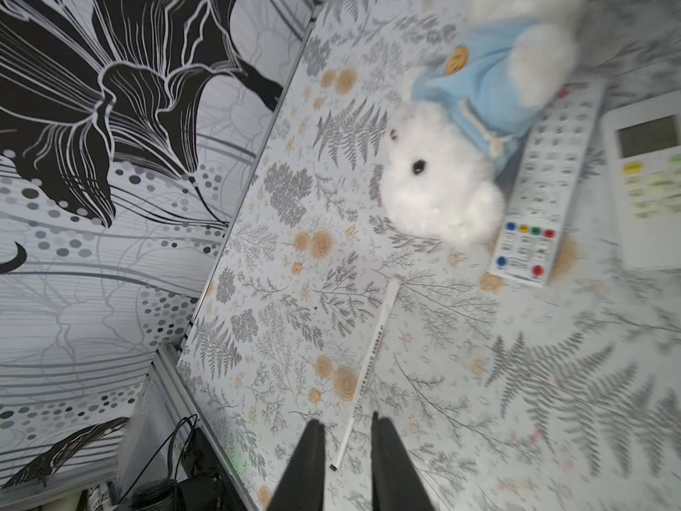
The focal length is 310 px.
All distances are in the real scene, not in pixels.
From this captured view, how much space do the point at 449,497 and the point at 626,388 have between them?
0.18m

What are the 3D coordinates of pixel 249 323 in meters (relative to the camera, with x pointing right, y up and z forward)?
(-0.151, -0.106, 0.515)

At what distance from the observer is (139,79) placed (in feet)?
1.55

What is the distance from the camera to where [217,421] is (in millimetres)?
523

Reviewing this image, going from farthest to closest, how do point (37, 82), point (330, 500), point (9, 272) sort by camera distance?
1. point (9, 272)
2. point (37, 82)
3. point (330, 500)

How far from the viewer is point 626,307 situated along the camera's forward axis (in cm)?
24.4

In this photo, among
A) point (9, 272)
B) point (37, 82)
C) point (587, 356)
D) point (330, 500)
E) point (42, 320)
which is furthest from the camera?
point (42, 320)

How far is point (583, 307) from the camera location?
26.0 centimetres

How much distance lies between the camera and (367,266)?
0.40m

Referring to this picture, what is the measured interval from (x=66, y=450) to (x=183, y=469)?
0.29 metres

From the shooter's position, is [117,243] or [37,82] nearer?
[37,82]

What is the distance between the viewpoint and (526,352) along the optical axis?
0.916 feet

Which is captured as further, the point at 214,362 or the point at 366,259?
the point at 214,362

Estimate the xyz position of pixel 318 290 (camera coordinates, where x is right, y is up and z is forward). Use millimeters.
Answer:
(-31, -47, 438)

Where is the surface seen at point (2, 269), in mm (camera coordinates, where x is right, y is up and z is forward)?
(-489, -20, 454)

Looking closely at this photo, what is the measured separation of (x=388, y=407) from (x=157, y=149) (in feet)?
1.71

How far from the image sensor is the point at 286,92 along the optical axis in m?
0.55

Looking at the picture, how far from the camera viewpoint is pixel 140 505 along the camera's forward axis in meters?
0.40

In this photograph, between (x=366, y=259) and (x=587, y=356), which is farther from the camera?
(x=366, y=259)

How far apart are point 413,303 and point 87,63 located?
524 mm

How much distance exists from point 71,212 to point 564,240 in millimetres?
654

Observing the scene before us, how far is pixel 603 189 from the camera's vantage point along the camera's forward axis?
0.26 metres

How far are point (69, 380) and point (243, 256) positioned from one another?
400 millimetres
